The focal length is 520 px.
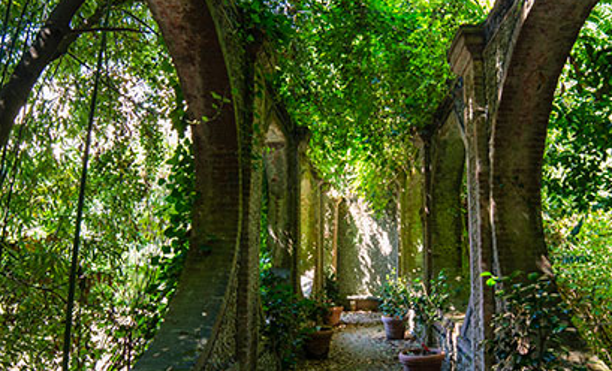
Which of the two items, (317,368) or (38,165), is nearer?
(38,165)

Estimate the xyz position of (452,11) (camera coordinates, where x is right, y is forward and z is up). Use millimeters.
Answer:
(2112, 7101, 2490)

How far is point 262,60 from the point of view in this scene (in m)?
4.71

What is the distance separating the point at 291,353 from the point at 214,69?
3.11m

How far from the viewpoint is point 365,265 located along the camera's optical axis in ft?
46.5

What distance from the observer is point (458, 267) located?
7.92 metres

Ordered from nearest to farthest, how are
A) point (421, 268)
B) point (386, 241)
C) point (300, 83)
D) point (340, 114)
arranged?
point (300, 83), point (340, 114), point (421, 268), point (386, 241)

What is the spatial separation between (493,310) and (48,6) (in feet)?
13.2

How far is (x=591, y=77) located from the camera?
9.65 ft

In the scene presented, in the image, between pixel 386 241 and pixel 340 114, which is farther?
pixel 386 241

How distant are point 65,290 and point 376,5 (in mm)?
3970

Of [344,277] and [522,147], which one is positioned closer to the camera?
[522,147]

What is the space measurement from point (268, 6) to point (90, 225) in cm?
228

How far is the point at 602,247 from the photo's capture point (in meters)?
4.92

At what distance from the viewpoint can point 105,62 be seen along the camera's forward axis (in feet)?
14.0

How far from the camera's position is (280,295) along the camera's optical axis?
565 cm

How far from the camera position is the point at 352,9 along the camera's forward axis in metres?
5.16

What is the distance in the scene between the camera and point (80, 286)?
4.10 metres

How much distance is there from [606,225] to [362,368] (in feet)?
12.6

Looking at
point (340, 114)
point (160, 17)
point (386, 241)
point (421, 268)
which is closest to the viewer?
point (160, 17)

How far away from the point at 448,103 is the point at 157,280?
448 centimetres

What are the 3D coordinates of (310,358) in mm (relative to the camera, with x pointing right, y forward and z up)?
(122, 7849, -2532)

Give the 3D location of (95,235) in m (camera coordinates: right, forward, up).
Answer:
(-1.55, 4.22, -0.37)
